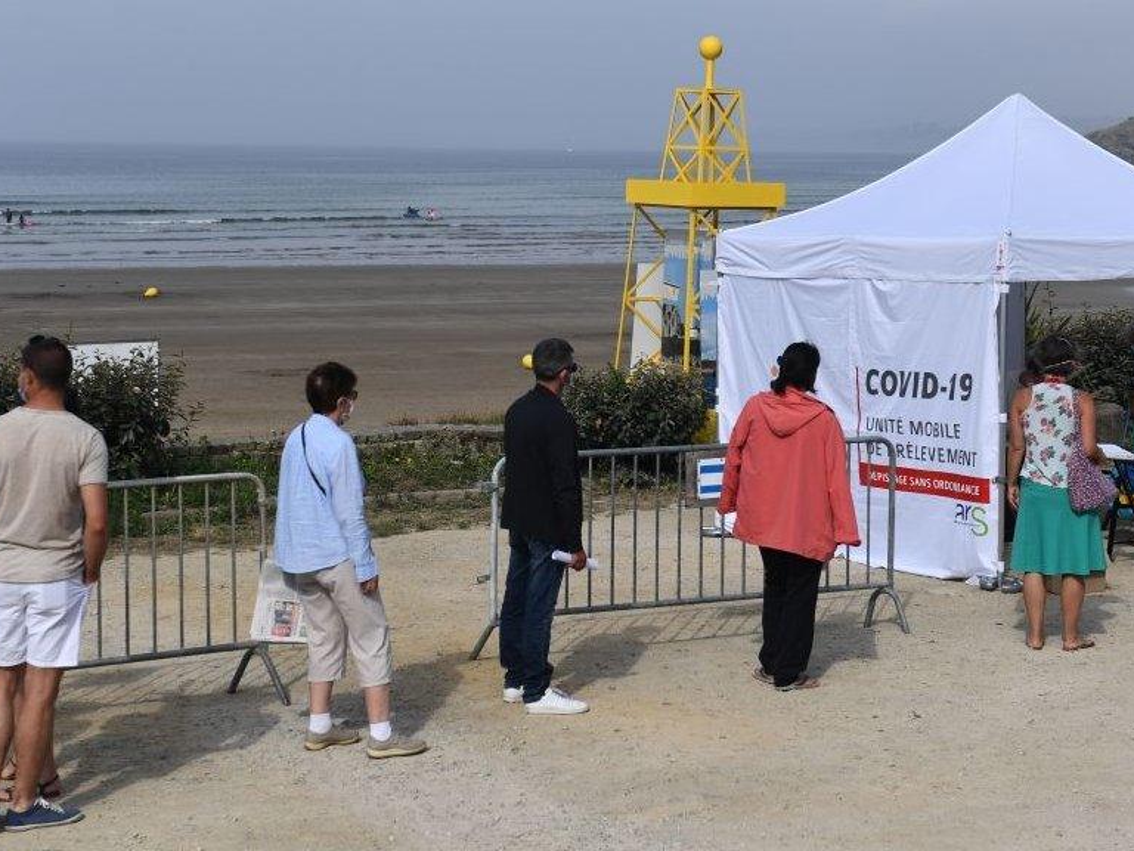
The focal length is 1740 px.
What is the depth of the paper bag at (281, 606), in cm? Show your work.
Edges: (271, 559), (271, 644)
Physical span ~ 35.1 cm
Span in the image = 644 - 559 = 85 px
Distance = focal length * physical span / span in the image = 1740 * 35.1 / 85 = 718.5 cm
